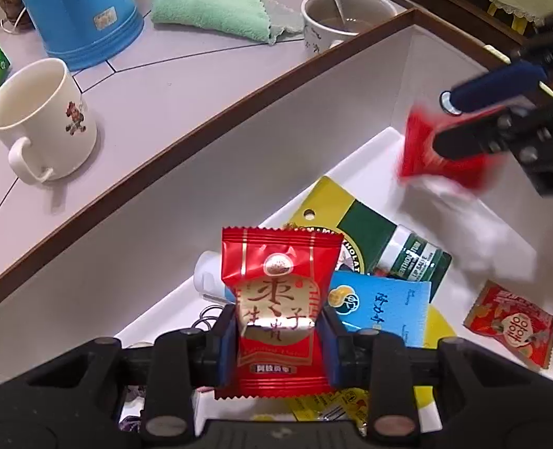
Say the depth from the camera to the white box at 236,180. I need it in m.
roughly 0.213 m

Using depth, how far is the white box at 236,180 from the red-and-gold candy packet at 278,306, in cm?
roughly 9.2 cm

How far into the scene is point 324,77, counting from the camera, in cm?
roughly 19.9 cm

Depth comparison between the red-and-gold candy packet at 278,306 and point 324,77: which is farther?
point 324,77

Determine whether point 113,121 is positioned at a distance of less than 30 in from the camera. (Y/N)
Y

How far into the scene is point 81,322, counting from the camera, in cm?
roughly 19.8 cm

